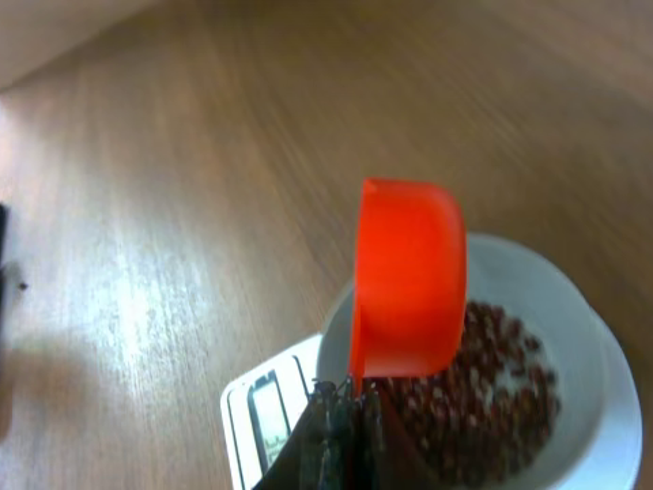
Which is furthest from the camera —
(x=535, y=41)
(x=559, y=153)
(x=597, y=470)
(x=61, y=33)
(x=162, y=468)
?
(x=61, y=33)

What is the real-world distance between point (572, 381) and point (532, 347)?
0.025 metres

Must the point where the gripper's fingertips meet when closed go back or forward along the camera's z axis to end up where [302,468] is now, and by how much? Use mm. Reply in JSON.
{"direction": "back", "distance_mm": 32}

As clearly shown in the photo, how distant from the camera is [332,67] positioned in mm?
489

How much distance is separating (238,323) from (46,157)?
1.426ft

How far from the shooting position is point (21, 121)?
2.289ft

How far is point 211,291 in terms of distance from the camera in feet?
1.204

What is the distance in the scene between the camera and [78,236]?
47.8cm

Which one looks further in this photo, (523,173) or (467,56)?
(467,56)

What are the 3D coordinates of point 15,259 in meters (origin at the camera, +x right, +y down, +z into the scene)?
(-0.333, 0.015, 0.495)

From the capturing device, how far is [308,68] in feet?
1.651

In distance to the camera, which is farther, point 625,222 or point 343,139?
point 343,139

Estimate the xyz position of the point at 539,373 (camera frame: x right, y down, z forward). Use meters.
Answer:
(0.102, 0.061, 0.204)

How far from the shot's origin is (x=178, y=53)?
0.642 metres

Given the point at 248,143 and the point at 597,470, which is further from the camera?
the point at 248,143

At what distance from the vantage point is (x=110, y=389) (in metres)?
0.349

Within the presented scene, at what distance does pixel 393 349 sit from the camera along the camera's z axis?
9.8cm

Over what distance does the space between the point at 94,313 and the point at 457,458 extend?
0.336 meters

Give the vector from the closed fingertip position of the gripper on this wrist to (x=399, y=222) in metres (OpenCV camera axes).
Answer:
(0.010, -0.040, 0.005)

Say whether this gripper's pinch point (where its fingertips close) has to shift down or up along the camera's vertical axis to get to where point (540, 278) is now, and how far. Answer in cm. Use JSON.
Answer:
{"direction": "up", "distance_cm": 2.0}

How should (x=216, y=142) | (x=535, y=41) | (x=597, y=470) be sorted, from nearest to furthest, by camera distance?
(x=597, y=470) < (x=535, y=41) < (x=216, y=142)

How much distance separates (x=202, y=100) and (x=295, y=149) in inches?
7.32

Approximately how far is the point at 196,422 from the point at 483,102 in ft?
1.118

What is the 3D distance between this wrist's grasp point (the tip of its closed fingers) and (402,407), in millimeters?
137

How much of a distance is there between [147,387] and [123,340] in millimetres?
55

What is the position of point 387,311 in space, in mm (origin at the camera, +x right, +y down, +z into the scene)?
(13, 14, 96)

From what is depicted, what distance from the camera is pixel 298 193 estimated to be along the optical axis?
0.394 metres
